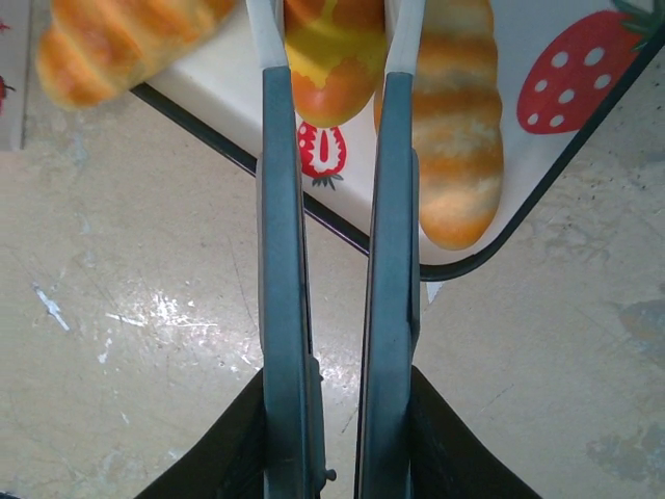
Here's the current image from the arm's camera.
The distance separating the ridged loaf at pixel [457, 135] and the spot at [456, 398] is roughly 6.1 inches.
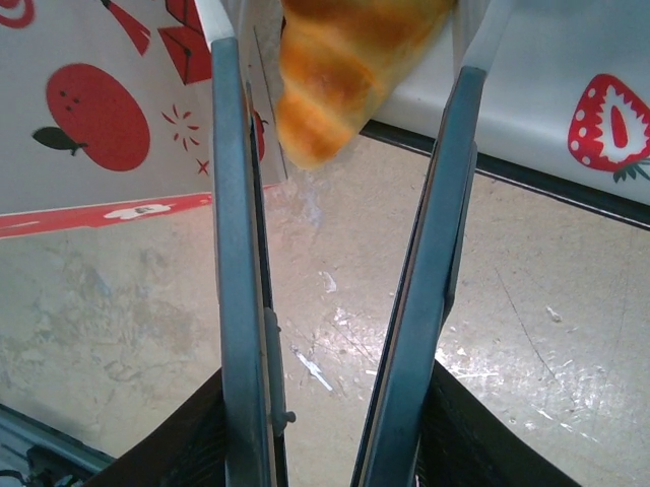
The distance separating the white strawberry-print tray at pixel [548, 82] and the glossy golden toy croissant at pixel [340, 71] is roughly 3.5 inches.
